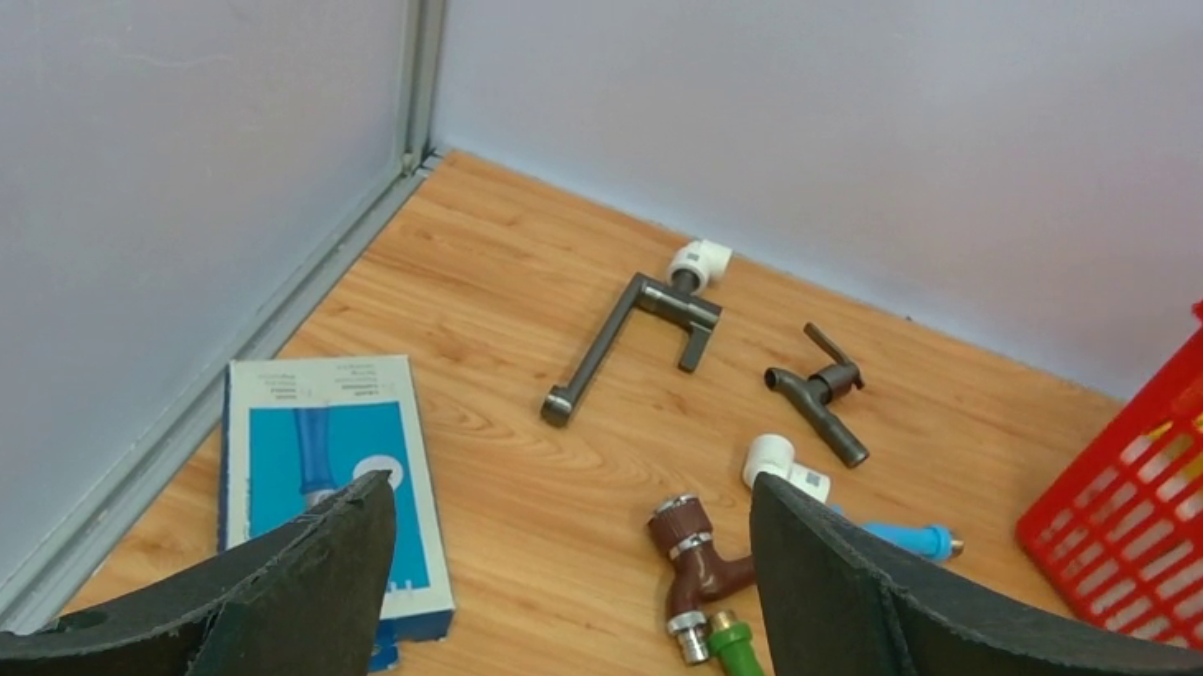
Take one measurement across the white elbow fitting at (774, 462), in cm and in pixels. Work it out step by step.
Real span ≈ 5.4 cm
Opposite edges: (747, 457), (823, 473)
Span in the image = √((823 - 747)² + (473 - 457)²) = 78 px
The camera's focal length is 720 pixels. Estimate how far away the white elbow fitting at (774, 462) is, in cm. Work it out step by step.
Depth = focal length × real span / span in the image = 720 × 5.4 / 78 = 49.8 cm
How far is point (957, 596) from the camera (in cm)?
8.6
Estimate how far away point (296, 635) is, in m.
0.095
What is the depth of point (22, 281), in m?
0.334
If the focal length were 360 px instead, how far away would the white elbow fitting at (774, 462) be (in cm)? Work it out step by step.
Depth = focal length × real span / span in the image = 360 × 5.4 / 78 = 24.9 cm
